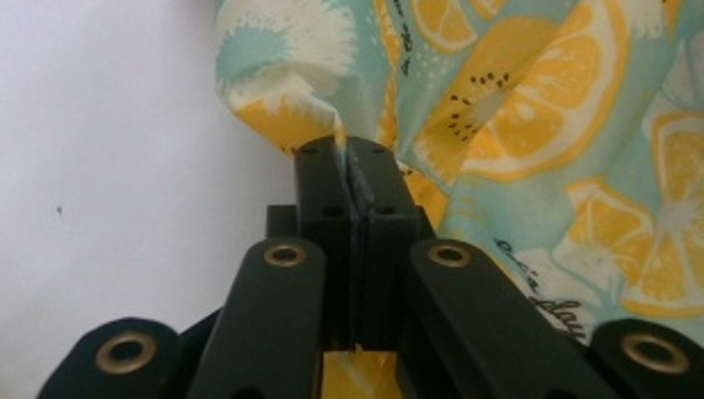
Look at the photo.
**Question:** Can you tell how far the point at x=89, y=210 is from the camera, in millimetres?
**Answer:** It's about 161 mm away.

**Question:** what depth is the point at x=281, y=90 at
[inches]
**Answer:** Roughly 4.6 in from the viewpoint.

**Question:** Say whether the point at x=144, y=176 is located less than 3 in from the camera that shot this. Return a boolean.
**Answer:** False

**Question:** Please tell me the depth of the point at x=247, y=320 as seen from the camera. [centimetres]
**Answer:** I'd estimate 6.2 cm.

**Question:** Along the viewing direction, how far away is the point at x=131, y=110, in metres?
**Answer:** I'd say 0.181 m.

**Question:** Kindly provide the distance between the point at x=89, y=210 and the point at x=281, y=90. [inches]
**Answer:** That's roughly 3.6 in.

